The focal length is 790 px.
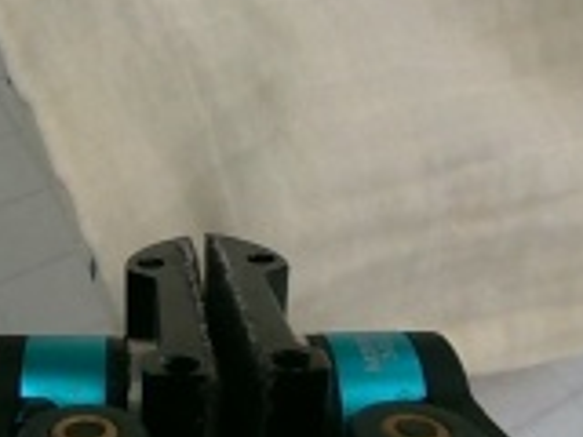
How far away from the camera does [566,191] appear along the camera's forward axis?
0.185m

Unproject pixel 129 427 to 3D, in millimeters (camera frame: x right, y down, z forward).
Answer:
(-14, 18, 67)

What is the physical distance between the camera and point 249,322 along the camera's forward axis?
82 mm

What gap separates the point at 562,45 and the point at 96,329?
123mm

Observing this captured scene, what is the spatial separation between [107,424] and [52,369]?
1.4cm

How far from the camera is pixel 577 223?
0.186 metres

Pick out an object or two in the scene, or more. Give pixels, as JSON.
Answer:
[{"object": "cloth", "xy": [362, 60]}]

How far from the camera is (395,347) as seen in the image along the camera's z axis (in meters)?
0.082

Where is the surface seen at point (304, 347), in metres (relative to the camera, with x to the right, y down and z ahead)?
(0.001, 0.012, 0.078)

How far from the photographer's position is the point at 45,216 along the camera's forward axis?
0.175 meters

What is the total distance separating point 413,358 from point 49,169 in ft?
0.414

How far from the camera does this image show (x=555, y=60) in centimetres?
19.8

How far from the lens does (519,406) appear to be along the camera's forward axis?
16.9 centimetres

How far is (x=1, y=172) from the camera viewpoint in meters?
0.180
